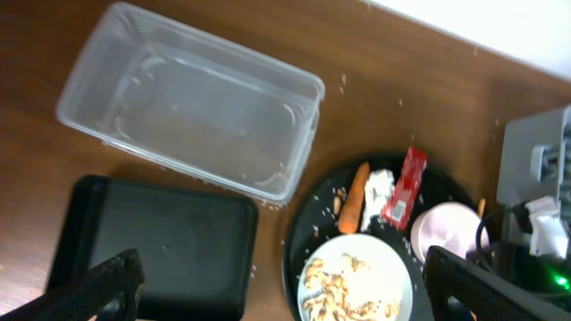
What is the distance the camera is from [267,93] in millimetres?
506

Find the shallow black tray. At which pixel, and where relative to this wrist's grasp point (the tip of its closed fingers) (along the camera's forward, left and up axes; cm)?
(153, 241), offset (34.8, 20.4, -8.9)

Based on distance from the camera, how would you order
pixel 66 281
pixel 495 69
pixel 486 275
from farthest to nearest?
1. pixel 495 69
2. pixel 66 281
3. pixel 486 275

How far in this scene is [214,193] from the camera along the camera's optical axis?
0.464 meters

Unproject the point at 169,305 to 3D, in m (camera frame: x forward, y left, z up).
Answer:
(0.431, 0.176, -0.216)

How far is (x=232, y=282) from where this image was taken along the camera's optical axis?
448mm

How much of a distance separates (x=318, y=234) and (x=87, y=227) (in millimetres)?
355

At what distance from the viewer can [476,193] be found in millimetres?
532

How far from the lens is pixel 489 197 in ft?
1.750

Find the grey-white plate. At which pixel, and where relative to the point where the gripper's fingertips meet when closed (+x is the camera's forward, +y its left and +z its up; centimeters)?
(398, 267), offset (37.7, -18.4, -14.0)

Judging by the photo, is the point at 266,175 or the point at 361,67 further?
the point at 361,67

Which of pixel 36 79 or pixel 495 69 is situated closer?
pixel 36 79

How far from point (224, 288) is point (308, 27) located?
0.480 m

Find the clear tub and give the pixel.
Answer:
(193,125)

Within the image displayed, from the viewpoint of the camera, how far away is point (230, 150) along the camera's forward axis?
48.3 cm

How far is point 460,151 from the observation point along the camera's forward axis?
0.542m

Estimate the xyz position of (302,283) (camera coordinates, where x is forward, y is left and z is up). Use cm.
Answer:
(45.5, -2.4, -19.3)

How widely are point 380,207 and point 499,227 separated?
23.7 centimetres

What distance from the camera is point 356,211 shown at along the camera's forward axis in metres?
0.469

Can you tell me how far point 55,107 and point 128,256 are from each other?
50.6 cm
